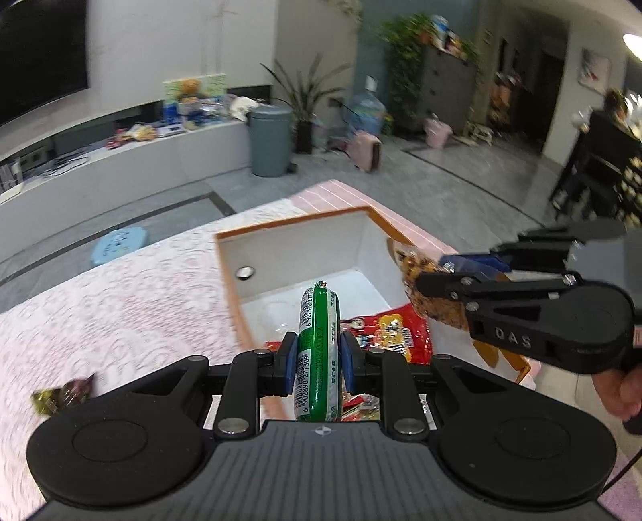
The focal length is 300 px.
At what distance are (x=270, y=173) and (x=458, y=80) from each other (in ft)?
7.461

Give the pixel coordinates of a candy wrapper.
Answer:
(64, 395)

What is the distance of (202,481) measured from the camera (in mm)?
45

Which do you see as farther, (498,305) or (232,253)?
(232,253)

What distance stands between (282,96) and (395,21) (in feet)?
4.242

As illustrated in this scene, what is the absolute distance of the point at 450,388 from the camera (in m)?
0.074

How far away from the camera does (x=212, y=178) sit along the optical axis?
5.306 ft

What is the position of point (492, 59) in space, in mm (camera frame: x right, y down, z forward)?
(2475, -3068, 3043)

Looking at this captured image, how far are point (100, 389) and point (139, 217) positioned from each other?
1290 millimetres

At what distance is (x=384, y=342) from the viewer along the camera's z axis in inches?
12.20

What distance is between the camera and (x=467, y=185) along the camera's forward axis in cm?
185.4

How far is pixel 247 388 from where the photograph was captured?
0.077m

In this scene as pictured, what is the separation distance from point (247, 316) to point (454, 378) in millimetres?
333

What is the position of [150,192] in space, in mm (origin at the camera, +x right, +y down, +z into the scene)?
(-958, -427, 1416)

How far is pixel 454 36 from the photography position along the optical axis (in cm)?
222.1

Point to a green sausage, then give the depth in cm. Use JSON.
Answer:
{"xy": [319, 353], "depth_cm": 12.4}

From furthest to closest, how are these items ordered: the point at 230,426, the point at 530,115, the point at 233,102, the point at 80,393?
the point at 530,115, the point at 233,102, the point at 80,393, the point at 230,426

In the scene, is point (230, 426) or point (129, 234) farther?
point (129, 234)

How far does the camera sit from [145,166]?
1312mm
